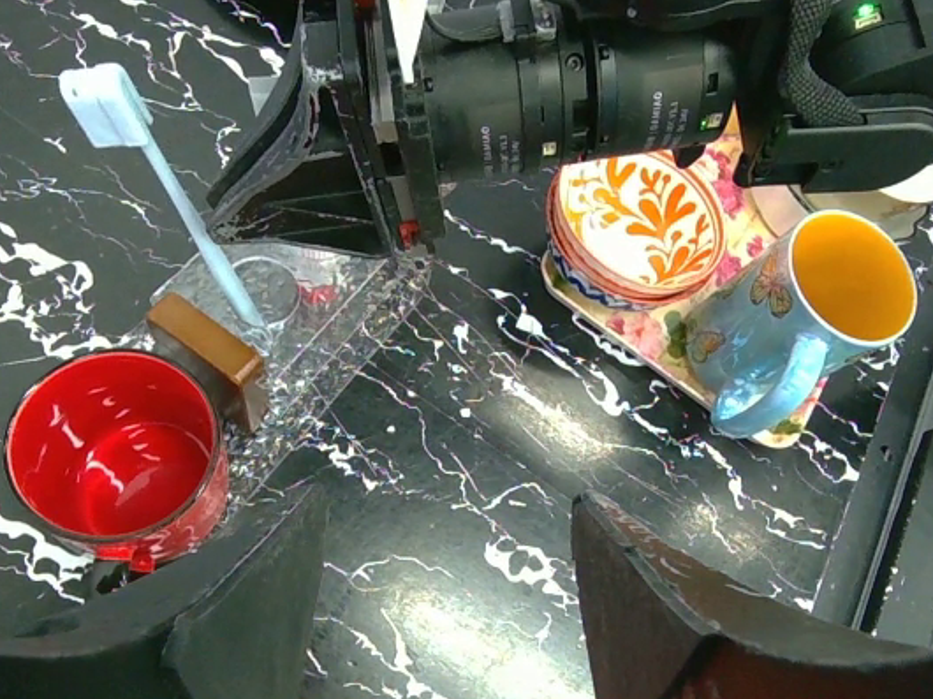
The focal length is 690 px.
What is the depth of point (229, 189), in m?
0.282
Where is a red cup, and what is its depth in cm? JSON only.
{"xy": [113, 451], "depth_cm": 36.5}
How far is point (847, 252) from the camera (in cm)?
40.7
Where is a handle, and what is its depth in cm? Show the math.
Position in the image: (736, 419)
Edge pixels: (716, 427), (825, 354)
Apparent size = √((825 - 716)² + (427 - 354)²) = 131 px
True size ≈ 7.8 cm
Distance from the camera = focal length · true size / apparent size = 690 · 7.8 / 131 = 41.1 cm
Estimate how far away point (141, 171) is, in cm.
44.2
